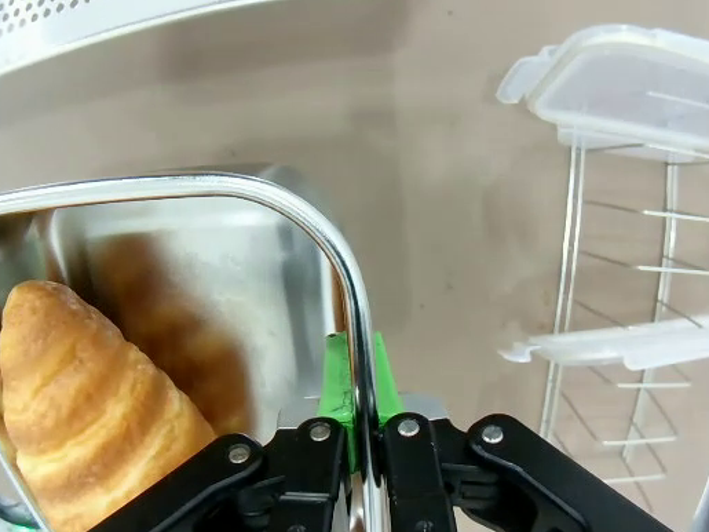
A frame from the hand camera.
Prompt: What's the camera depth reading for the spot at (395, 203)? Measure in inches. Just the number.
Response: 14.6

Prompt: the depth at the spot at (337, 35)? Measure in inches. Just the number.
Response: 13.9

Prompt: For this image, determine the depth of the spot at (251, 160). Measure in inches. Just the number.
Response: 14.7

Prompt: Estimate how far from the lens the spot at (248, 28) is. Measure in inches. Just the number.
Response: 14.0

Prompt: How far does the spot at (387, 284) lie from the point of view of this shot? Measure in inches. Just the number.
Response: 15.0

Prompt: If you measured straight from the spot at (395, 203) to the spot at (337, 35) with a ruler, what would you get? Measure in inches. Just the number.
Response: 5.3

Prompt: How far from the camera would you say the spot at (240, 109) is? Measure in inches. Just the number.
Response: 14.4

